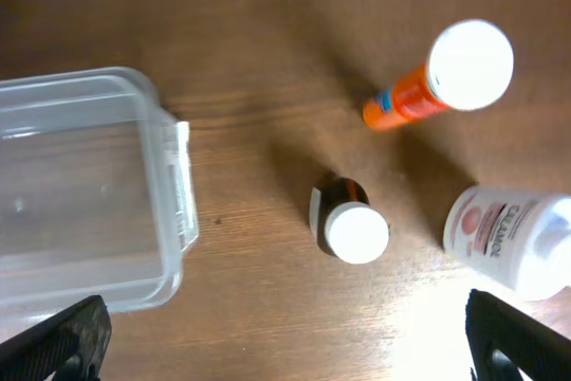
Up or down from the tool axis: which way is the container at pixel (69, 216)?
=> Down
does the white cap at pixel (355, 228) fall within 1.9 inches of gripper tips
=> No
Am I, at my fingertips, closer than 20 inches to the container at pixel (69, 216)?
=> Yes
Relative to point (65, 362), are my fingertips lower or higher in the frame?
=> Higher
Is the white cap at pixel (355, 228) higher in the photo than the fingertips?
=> Yes
